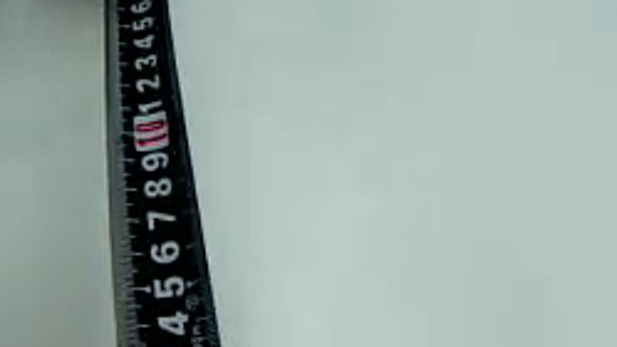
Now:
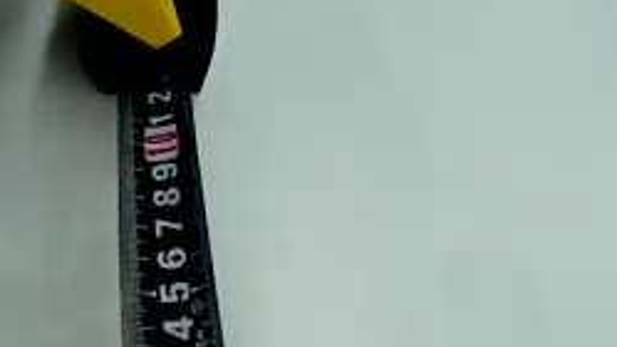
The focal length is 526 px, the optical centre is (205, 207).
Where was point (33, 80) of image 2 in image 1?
out of view
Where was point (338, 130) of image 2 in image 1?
[298, 10]
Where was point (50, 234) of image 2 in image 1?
[49, 90]
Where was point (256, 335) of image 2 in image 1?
[229, 162]
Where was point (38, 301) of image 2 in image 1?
[37, 142]
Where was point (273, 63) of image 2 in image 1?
out of view
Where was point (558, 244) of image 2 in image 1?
[505, 107]
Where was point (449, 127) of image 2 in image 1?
[399, 11]
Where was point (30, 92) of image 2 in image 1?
out of view
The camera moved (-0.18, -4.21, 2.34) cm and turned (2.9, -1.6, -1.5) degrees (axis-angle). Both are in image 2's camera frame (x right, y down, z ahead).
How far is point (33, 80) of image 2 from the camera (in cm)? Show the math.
Same point in image 1: out of view, so can't triangulate
Depth by eye ~ 18.9 cm
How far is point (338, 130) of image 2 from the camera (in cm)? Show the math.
Same point in image 1: (298, 10)
Lens distortion: too large to triangulate
Depth by eye ~ 18.2 cm
